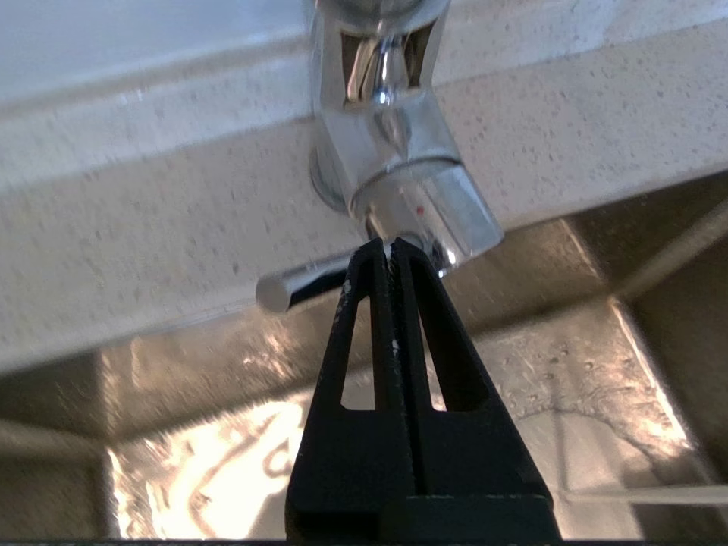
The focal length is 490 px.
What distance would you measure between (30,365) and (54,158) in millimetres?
109

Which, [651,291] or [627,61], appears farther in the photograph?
[651,291]

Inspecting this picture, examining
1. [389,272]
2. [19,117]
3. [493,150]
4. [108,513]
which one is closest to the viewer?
[389,272]

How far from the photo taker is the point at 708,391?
0.402 m

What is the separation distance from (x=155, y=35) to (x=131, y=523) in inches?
15.03

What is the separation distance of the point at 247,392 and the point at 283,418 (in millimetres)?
49

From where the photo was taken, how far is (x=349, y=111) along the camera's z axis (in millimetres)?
193

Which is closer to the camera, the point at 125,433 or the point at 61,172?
the point at 61,172

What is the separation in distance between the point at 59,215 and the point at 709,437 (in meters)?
0.512

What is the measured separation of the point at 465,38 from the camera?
0.281 m

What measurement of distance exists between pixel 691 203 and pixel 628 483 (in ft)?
0.813

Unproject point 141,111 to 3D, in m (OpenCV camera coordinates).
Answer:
(-0.113, -0.083, 0.247)

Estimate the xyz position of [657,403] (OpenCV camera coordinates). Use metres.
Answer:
(0.265, 0.118, 0.451)

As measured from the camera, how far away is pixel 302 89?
271 mm

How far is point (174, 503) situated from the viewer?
0.409 meters

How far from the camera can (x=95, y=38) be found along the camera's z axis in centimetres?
20.8

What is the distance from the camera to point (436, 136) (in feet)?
0.617

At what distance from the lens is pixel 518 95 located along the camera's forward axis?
312 mm

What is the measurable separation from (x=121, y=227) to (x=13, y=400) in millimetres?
123

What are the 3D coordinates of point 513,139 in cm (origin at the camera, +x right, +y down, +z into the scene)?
(9.0, -8.1, 30.1)

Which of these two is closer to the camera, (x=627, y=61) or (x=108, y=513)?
(x=627, y=61)

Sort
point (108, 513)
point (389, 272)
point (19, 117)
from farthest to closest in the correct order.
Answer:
1. point (108, 513)
2. point (19, 117)
3. point (389, 272)

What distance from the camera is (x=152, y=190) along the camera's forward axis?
0.272 meters
